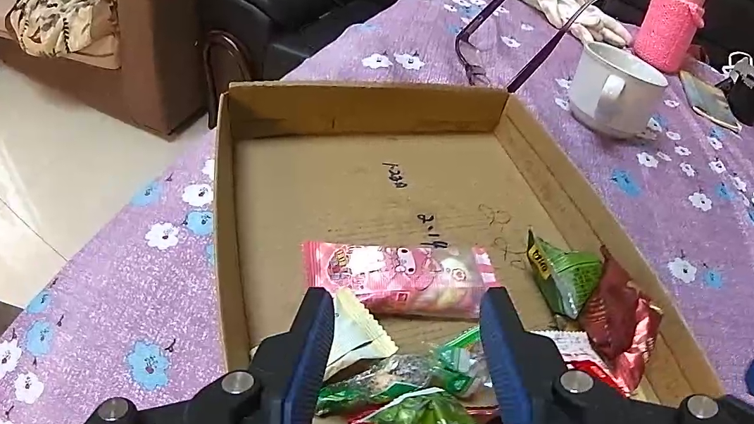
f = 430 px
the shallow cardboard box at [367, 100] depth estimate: 28 centimetres.
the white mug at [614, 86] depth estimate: 30 centimetres.
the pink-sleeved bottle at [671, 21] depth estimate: 49 centimetres.
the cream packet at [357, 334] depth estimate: 17 centimetres.
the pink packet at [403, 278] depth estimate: 19 centimetres.
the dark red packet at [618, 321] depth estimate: 17 centimetres.
